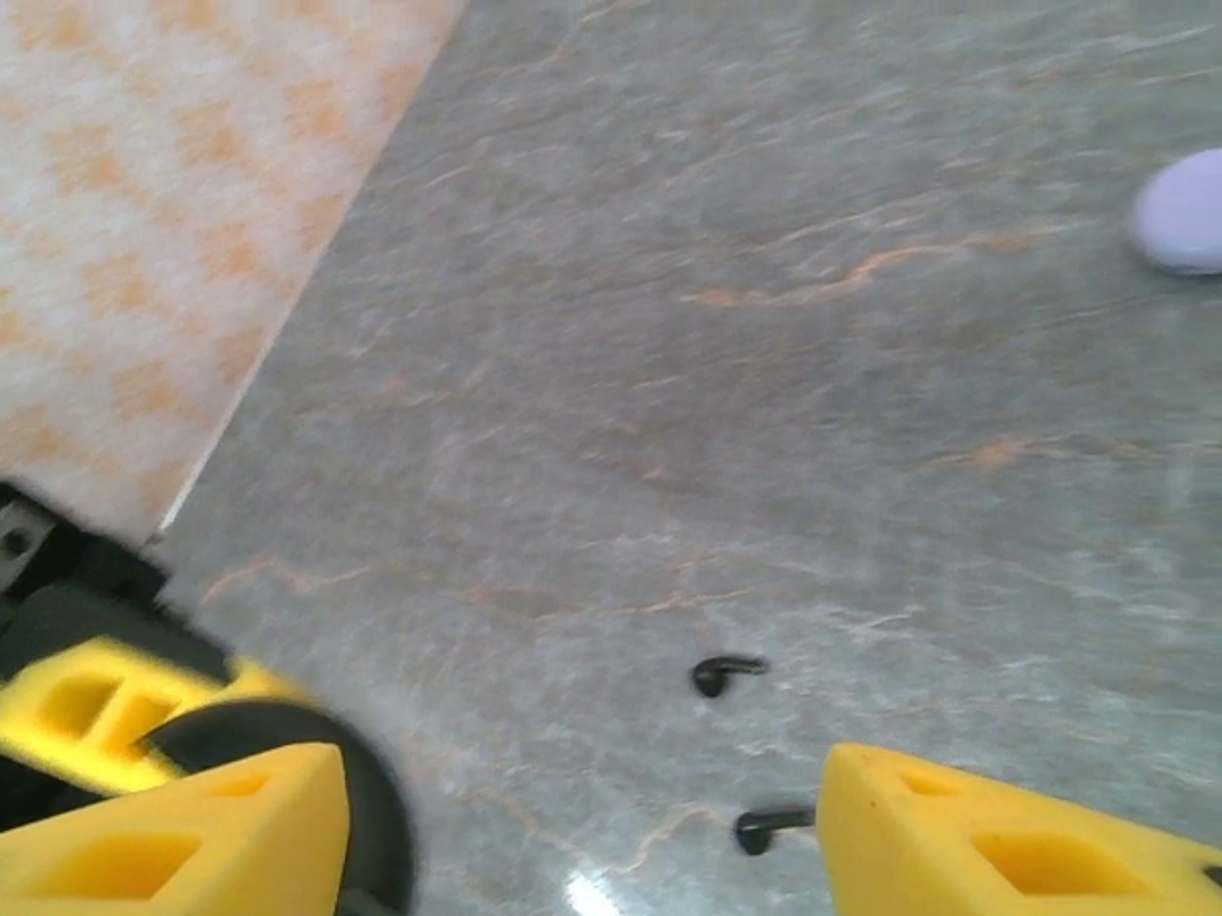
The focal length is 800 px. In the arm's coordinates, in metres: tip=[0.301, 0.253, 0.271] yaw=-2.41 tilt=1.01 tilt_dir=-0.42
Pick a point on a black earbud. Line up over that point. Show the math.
Black earbud: at (709, 675)
Going straight down, the gripper lands at: (960, 821)
Gap right in the image ≈ -0.090 m
Gap up in the image ≈ 0.062 m
Image right, in the arm's axes = (cos(yaw), sin(yaw)) = (cos(-2.41), sin(-2.41)) = (-0.744, -0.668)
Image up, in the arm's axes = (-sin(yaw), cos(yaw)) = (0.668, -0.744)
Move = gap right × image right + gap up × image up = -0.090 × (-0.744, -0.668) + 0.062 × (0.668, -0.744) = (0.108, 0.014) m
Target = tip + move = (0.301, 0.253) + (0.108, 0.014) = (0.409, 0.267) m
Length of the move = √(0.108² + 0.014²) = 0.109 m
Lined up before the move (within 0.02 m)? 0.109 ≥ 0.02, so no
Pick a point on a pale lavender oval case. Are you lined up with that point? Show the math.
Pale lavender oval case: at (1178, 204)
Going straight down, the gripper lands at: (960, 821)
Gap right in the image ≈ 0.122 m
Gap up in the image ≈ 0.213 m
Image right, in the arm's axes = (cos(yaw), sin(yaw)) = (cos(-2.41), sin(-2.41)) = (-0.744, -0.668)
Image up, in the arm's axes = (-sin(yaw), cos(yaw)) = (0.668, -0.744)
Move = gap right × image right + gap up × image up = 0.122 × (-0.744, -0.668) + 0.213 × (0.668, -0.744) = (0.052, -0.240) m
Target = tip + move = (0.301, 0.253) + (0.052, -0.240) = (0.353, 0.013) m
Length of the move = √(0.052² + (-0.240)²) = 0.246 m
Lined up (within 0.02 m)? 0.246 ≥ 0.02, so no
